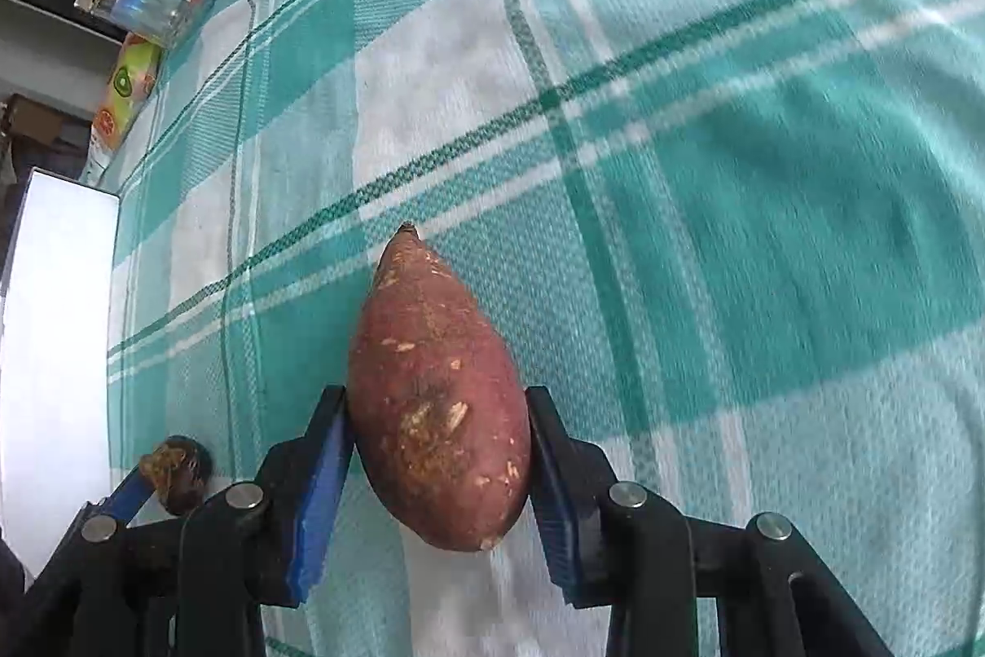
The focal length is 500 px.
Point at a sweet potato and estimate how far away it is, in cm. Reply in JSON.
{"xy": [436, 400], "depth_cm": 9.1}
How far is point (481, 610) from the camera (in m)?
0.106
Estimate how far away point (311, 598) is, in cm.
14.2
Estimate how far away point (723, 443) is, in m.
0.084
